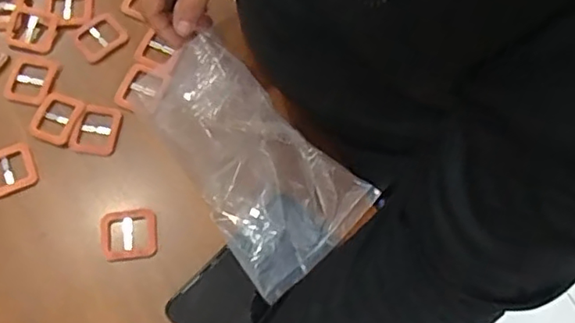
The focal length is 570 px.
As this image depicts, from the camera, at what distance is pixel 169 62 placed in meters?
0.601

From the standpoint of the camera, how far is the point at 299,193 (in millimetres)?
532

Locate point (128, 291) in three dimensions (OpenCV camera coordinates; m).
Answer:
(-0.147, 0.120, 0.530)

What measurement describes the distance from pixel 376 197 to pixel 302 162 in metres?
0.079

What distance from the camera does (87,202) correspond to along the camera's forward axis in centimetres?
55.5

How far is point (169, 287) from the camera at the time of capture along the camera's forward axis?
0.531 m

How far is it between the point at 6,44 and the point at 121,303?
30.8 cm

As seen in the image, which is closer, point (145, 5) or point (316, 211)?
point (145, 5)

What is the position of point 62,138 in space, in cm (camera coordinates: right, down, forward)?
(-22.6, -2.3, 57.6)

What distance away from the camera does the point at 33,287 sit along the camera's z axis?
528 mm

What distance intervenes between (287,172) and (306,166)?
0.074ft

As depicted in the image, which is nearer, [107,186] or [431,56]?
[431,56]

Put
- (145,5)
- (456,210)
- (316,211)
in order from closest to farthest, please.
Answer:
1. (456,210)
2. (145,5)
3. (316,211)

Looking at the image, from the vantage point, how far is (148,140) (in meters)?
0.568

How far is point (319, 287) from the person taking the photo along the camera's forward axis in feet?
1.257

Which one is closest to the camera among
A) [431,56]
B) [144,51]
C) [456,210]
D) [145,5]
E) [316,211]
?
[456,210]

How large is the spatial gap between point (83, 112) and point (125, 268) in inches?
6.60

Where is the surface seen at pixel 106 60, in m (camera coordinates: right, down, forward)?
(-0.192, -0.108, 0.609)

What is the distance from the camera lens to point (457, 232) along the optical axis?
11.57 inches

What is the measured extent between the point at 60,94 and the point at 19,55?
0.219ft

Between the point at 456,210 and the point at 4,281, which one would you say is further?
the point at 4,281

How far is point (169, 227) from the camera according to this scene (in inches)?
21.62

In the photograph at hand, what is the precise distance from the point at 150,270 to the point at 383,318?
0.881 ft
